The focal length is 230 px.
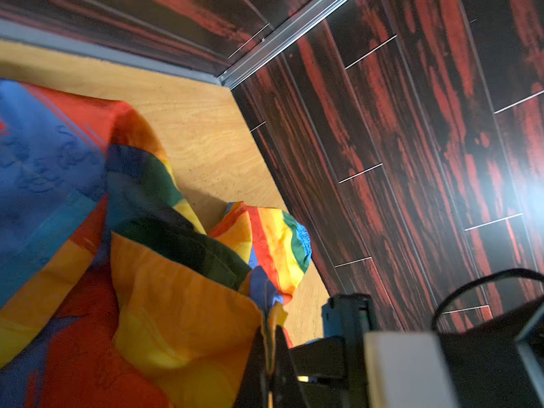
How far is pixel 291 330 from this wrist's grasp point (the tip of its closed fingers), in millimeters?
403

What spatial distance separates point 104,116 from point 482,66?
0.687 m

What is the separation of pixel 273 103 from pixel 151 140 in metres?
0.446

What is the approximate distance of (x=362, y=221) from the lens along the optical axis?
2.182ft

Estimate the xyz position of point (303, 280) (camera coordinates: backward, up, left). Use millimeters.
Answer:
(-583, -181, -79)

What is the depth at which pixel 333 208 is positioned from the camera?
669 mm

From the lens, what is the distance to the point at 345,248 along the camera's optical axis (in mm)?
703

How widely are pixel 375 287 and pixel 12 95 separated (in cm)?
82.6

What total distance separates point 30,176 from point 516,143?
80.6 cm

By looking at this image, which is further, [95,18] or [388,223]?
[388,223]

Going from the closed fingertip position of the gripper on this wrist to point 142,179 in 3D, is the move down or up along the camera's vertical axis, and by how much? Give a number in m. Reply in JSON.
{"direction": "up", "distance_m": 0.071}

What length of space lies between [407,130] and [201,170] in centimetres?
49.5

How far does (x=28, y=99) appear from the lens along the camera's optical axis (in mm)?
155

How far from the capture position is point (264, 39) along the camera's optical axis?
0.538 metres

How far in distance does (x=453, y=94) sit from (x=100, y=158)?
0.668m

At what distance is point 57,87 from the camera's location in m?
0.208

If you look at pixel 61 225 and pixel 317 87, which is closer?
pixel 61 225

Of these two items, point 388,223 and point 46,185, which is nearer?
point 46,185

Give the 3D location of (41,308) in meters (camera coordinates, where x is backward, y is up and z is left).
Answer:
(-0.137, -0.062, 0.147)

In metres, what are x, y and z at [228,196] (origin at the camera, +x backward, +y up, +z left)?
(-0.406, 0.013, 0.079)

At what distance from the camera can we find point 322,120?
1.955ft

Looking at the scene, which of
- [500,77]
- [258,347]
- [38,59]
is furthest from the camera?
[500,77]

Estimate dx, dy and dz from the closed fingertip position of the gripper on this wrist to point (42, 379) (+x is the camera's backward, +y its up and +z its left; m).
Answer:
(-0.027, -0.043, 0.125)

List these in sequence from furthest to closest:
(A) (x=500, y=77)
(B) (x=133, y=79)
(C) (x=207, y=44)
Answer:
(A) (x=500, y=77) > (C) (x=207, y=44) > (B) (x=133, y=79)

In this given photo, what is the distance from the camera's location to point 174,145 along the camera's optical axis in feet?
1.069

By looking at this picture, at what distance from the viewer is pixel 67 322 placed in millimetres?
142

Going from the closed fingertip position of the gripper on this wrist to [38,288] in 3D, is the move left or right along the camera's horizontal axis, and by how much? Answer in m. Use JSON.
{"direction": "left", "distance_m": 0.146}
